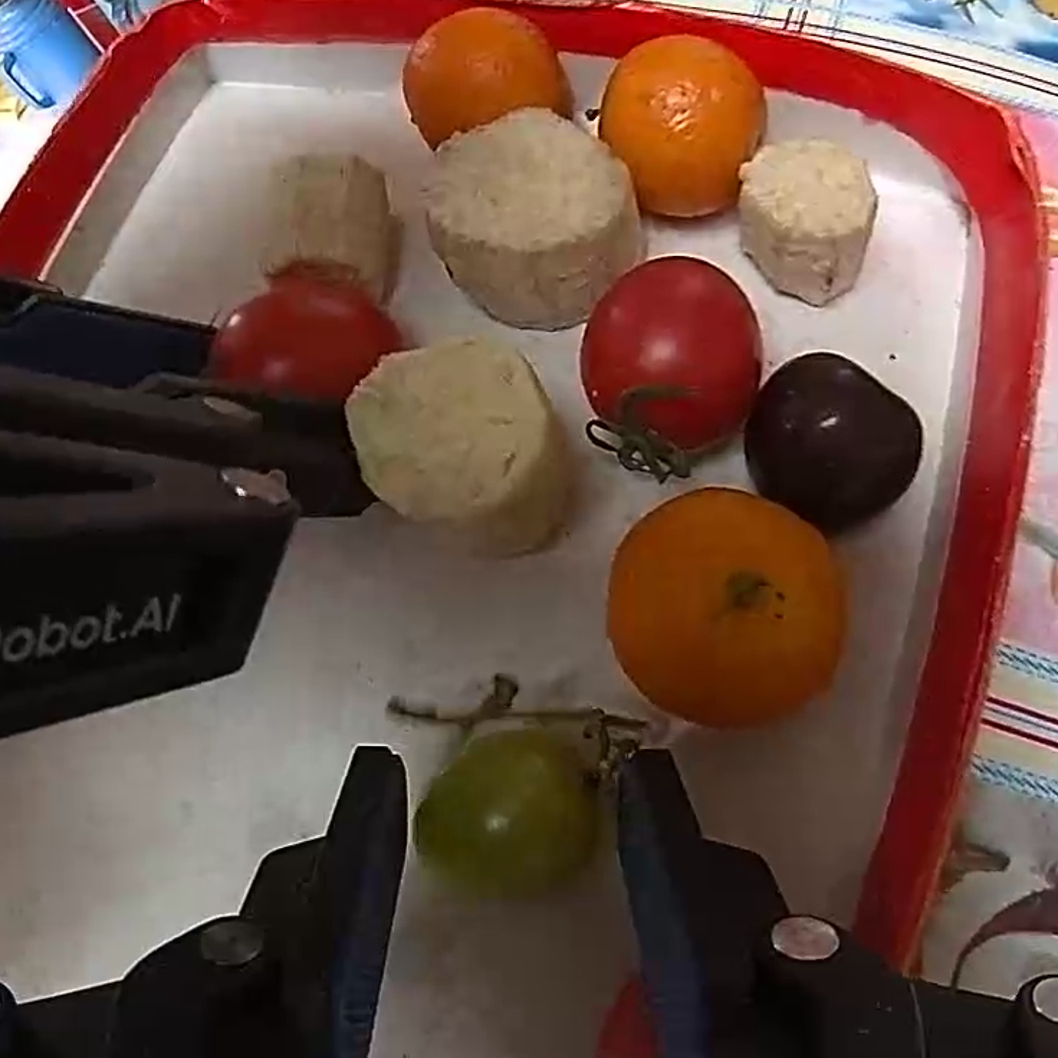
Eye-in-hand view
[request] To check whether a tray fits between them, you run a ruler from the orange @ column 720, row 591 toward the green fruit @ column 505, row 818. Which way in the picture does it point, left or right? Format: JSON
[reply] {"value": "left"}
[request] After mirroring the image top-to-bottom, which would appear higher, the orange @ column 720, row 591 or the green fruit @ column 505, row 818? Format: JSON
[reply] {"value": "the green fruit"}
[request] The gripper is over the green fruit @ column 505, row 818 and must go to the orange @ column 720, row 591. Which way across the image should it move, left or right? Format: JSON
[reply] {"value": "right"}
[request] Measuring sideways from the red-rimmed tray @ column 226, row 85, which edge of the frame, right or left, could a ruler reach only in the longest distance? Format: JSON
[reply] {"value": "right"}
